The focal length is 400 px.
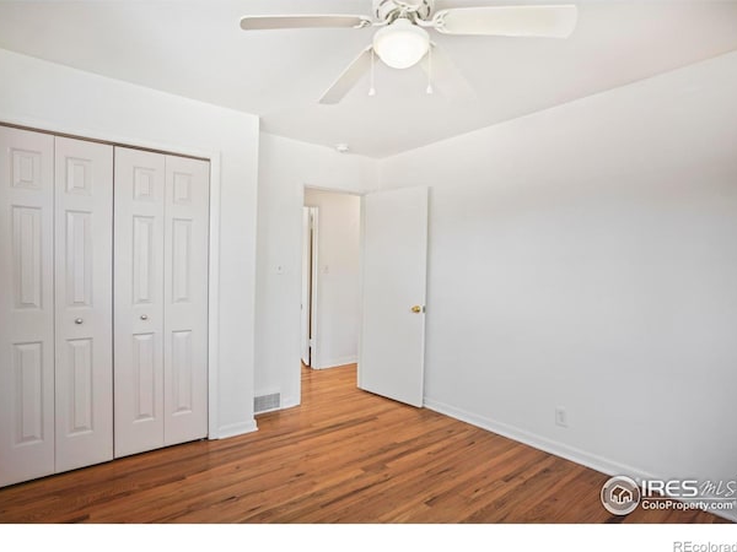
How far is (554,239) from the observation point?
9.35 ft

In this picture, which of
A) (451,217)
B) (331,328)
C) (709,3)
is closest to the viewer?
(709,3)

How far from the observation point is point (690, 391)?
7.41ft

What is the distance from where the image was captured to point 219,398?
9.74 feet

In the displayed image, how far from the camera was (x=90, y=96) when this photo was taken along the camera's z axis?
2396 mm

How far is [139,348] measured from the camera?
2642 millimetres

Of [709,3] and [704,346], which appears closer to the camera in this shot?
[709,3]

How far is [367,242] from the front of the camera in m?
4.20

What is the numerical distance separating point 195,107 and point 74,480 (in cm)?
247

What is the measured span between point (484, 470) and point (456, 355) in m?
1.08

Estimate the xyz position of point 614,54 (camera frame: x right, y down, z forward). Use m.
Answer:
(1.28, -1.15, 2.14)

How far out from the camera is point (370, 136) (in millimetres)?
3468

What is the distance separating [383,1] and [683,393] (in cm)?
249

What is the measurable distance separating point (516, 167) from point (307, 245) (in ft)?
9.66

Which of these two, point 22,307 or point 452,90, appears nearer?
point 452,90

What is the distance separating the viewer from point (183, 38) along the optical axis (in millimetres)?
1999

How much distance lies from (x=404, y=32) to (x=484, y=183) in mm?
2084

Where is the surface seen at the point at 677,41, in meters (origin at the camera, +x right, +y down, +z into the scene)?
(1.51, -1.15, 2.03)

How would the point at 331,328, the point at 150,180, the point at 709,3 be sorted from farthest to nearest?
the point at 331,328, the point at 150,180, the point at 709,3

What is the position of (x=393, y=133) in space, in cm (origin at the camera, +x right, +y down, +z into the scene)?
(21, -119, 338)

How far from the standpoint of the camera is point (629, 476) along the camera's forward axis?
247cm

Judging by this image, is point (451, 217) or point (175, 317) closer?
point (175, 317)

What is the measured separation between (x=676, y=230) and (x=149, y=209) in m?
3.19
